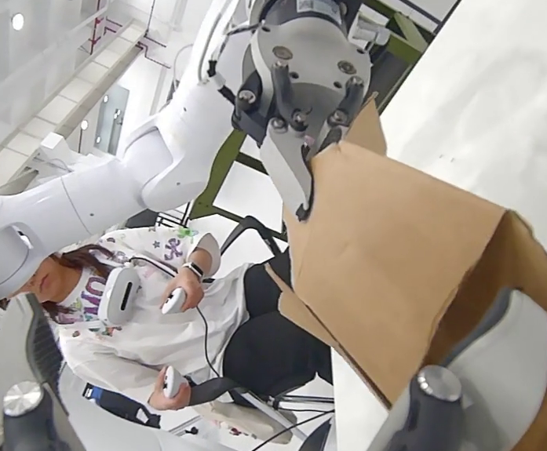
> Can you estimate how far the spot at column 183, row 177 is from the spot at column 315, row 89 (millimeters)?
Roughly 305 mm.
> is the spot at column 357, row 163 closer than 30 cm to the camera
Yes.
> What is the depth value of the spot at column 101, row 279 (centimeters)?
Roughly 92.2 cm.
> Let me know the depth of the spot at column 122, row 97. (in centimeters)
Roughly 603.4 cm.
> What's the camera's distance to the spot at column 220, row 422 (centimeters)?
Roughly 104.7 cm.
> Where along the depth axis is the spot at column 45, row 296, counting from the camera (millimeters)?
Roughly 860 mm.
